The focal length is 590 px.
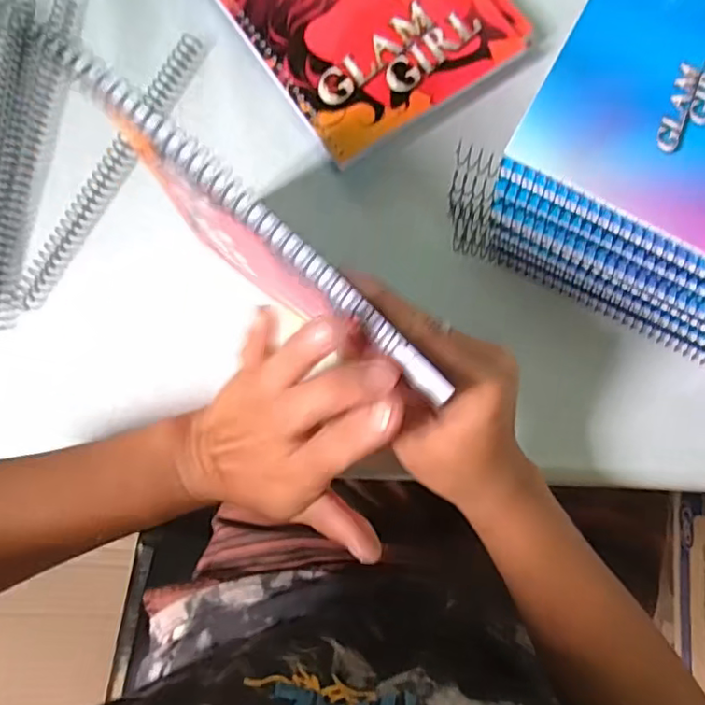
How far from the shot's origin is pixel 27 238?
42.2 centimetres

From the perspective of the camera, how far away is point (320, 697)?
24.7 cm

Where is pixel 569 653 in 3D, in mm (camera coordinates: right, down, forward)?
(114, 158, 282)

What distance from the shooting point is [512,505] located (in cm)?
28.0

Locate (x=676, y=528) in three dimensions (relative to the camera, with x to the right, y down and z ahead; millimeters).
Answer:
(546, 296, 901)

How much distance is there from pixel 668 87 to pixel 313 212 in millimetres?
210

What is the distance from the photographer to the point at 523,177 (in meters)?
0.32

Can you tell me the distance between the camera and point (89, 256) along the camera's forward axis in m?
0.42

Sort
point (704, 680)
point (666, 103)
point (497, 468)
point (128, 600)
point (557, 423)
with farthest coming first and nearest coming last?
point (704, 680), point (128, 600), point (557, 423), point (666, 103), point (497, 468)

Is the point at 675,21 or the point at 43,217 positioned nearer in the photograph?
the point at 675,21

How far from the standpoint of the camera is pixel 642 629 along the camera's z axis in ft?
0.94

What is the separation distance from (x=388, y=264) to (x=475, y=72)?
5.46 inches

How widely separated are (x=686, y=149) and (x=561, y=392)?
5.93 inches

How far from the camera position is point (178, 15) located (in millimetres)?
446

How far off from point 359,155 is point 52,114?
0.21 metres

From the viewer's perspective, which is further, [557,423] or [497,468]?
[557,423]

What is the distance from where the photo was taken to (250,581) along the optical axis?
0.45m

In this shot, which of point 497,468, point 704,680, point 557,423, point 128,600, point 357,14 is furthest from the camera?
point 704,680

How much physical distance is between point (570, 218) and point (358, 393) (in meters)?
0.17

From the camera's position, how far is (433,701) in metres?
0.26

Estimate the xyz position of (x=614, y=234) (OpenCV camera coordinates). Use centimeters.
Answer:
(14.3, -6.2, 31.1)

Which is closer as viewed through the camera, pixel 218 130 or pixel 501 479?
pixel 501 479

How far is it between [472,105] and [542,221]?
11.3 centimetres
